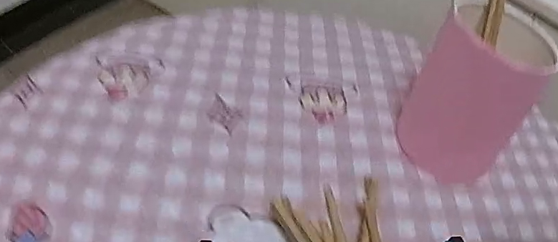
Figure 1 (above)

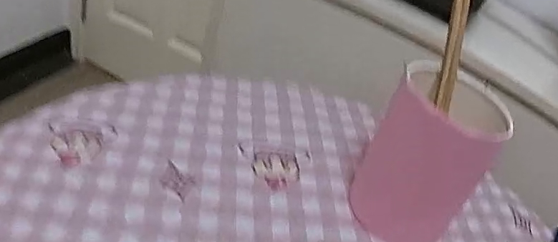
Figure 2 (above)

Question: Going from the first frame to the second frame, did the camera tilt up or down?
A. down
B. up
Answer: B

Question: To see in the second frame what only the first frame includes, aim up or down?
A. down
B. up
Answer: A

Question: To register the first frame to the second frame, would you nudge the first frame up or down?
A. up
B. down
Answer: B

